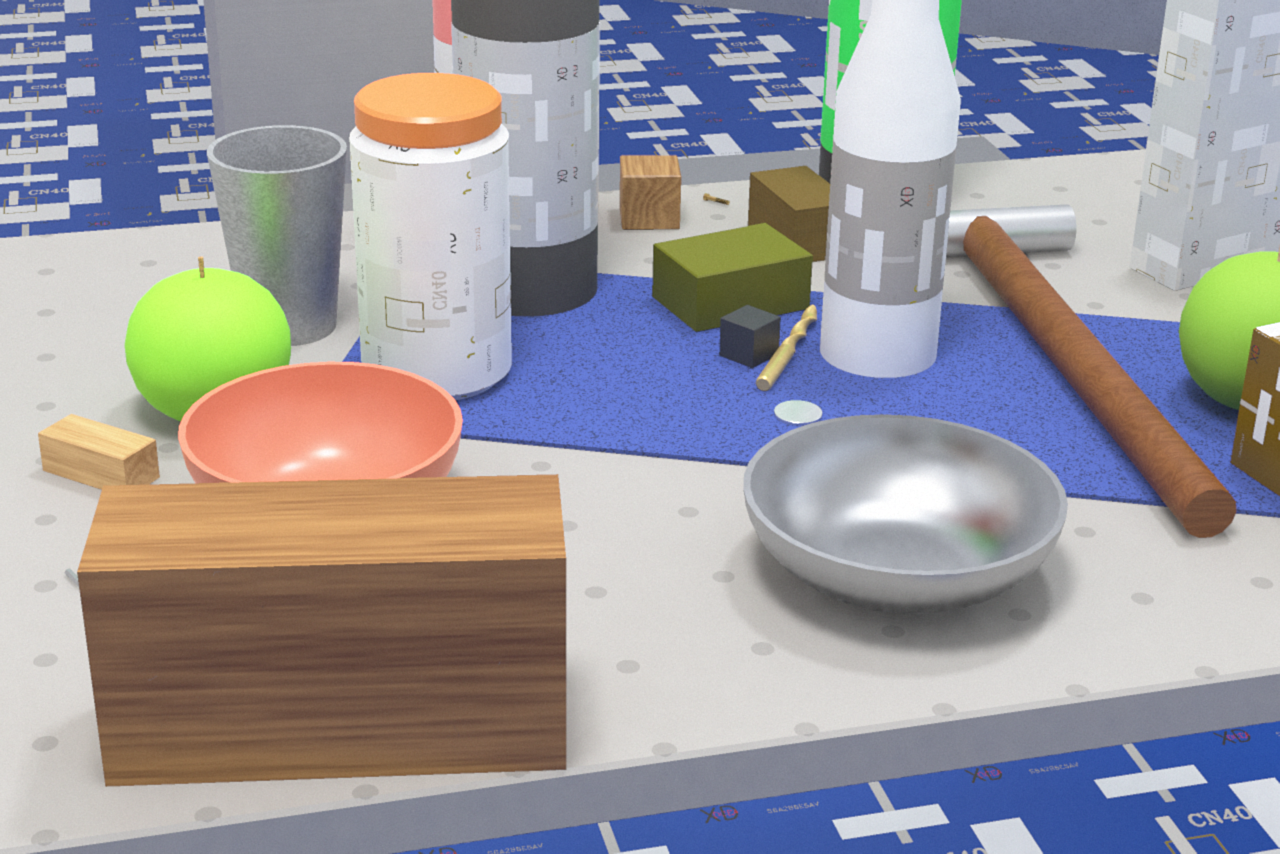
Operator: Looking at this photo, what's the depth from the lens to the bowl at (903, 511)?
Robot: 90.3 centimeters.
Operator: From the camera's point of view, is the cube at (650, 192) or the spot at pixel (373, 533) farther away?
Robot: The cube at (650, 192) is farther.
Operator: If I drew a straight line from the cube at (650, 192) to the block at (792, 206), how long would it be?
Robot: I get 9.1 centimeters.
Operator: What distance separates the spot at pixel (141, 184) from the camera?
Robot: The spot at pixel (141, 184) sits about 334.3 centimeters away.
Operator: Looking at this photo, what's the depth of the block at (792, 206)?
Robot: Estimated at 114.9 centimeters.
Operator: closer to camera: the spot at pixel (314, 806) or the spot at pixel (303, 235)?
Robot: The spot at pixel (314, 806) is nearer.
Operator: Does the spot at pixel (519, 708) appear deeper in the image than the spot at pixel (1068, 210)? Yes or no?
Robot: No.
